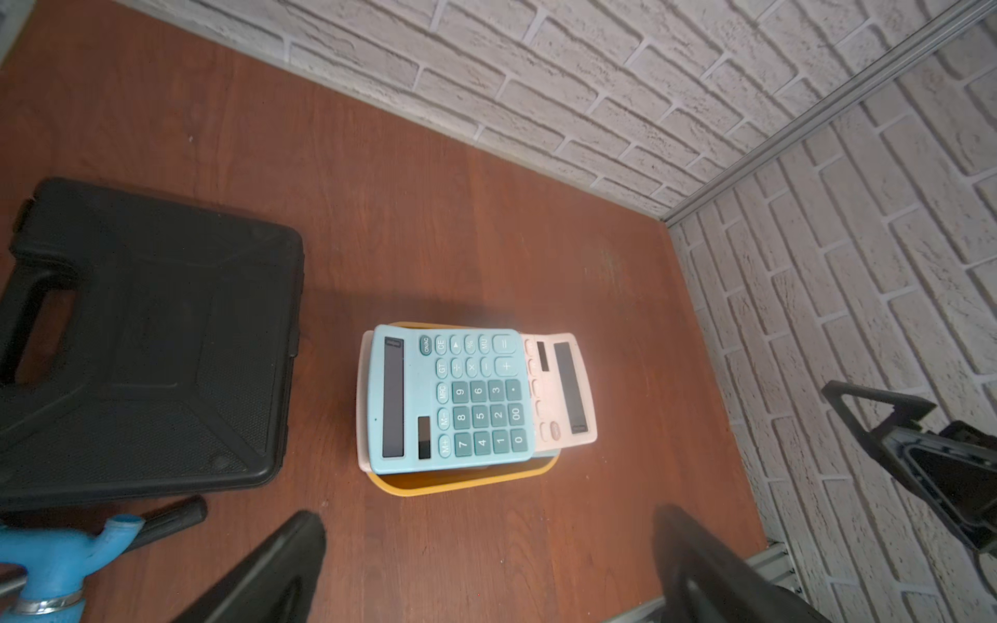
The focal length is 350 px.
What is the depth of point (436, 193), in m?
0.553
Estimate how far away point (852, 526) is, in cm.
60.8
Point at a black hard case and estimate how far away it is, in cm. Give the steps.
Location: (151, 351)
Edge pixels: (152, 196), (152, 498)
Size in pixels = 498 − 196 = 302 px
Physical size ≈ 22.9 cm
Depth = focal length × physical size ÷ size in pixels = 350 × 22.9 ÷ 302 = 26.5 cm
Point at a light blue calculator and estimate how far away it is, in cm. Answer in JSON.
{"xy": [447, 398], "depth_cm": 32.4}
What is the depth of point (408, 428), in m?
0.303
